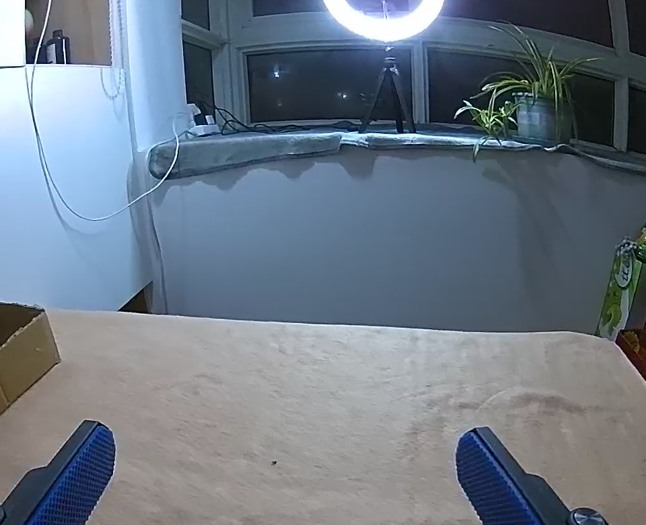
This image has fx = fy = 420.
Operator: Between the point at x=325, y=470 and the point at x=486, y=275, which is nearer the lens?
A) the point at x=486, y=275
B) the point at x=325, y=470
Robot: B
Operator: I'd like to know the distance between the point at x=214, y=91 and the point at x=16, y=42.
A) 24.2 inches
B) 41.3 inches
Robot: B
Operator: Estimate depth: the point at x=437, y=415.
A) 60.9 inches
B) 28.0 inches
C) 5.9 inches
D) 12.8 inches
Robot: D
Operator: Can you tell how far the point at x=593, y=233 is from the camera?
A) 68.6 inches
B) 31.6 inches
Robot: B
